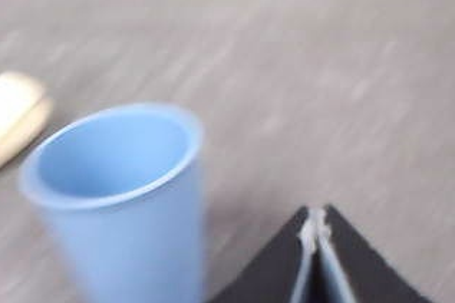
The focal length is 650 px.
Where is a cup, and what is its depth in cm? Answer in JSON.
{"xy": [121, 214], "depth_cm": 29.3}
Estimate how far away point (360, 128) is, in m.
0.509
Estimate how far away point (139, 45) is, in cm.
67.2
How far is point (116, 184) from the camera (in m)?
0.364
